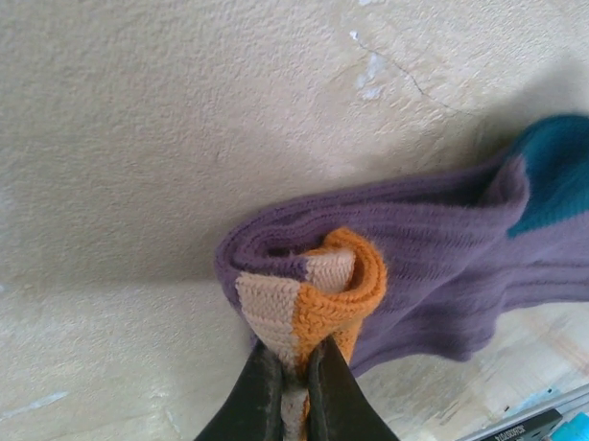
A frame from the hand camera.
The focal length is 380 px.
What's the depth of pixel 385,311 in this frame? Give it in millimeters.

112 mm, roughly.

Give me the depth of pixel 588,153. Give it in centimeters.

The depth is 11.6 cm.

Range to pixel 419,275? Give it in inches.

4.3 in or so.

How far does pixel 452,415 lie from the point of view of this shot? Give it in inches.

Estimated at 10.3 in.

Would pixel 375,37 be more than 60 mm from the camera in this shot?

yes

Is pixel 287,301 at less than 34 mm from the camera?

no

